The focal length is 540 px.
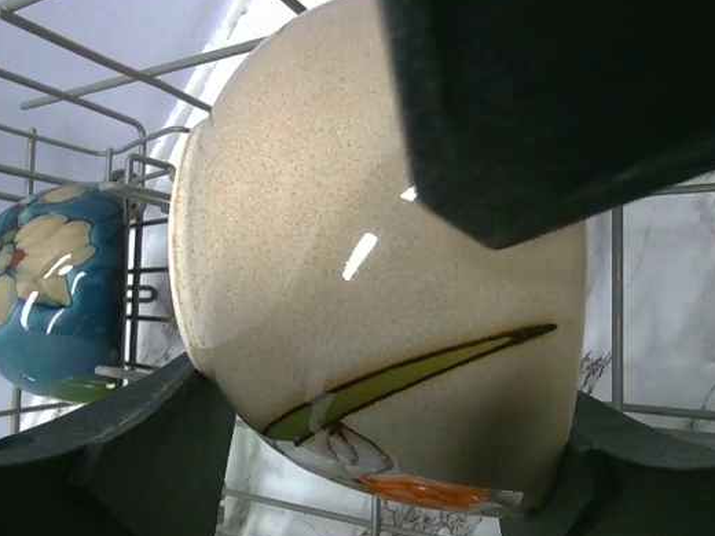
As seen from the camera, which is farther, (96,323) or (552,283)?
(96,323)

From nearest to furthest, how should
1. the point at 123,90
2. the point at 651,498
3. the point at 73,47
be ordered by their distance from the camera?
the point at 651,498
the point at 73,47
the point at 123,90

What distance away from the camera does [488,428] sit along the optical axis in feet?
0.251

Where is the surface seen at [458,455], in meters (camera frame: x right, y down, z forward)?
(0.015, 0.028, 0.080)

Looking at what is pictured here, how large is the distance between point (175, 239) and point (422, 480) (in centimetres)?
5.7

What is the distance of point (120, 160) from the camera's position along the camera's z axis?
1.285ft

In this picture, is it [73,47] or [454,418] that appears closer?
[454,418]

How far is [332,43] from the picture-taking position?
8.4 centimetres

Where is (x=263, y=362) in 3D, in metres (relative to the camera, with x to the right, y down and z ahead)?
(-0.015, 0.015, 0.085)

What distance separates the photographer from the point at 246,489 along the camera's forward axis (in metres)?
0.344

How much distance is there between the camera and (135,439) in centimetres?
8.5

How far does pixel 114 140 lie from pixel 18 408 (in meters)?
0.187

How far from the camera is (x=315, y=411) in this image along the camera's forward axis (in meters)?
0.084

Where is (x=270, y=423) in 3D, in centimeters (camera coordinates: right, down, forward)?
(-1.5, 2.7, 9.3)

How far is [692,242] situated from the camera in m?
0.233

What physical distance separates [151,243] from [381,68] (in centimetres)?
36.9

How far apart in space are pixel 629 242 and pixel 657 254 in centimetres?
1.4

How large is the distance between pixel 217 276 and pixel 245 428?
0.948ft

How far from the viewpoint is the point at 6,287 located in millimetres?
252

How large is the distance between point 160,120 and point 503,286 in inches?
15.56

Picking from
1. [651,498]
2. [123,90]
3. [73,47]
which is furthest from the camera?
[123,90]

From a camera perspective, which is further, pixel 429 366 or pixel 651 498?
pixel 429 366

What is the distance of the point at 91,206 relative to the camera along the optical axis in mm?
271
